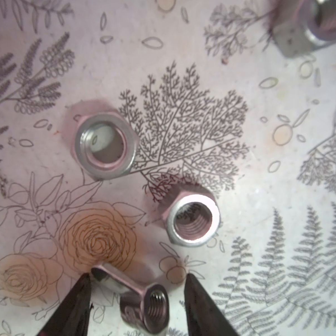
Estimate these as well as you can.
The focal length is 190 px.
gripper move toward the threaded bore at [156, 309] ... right: 1 centimeter; down: 0 centimeters; back: 1 centimeter
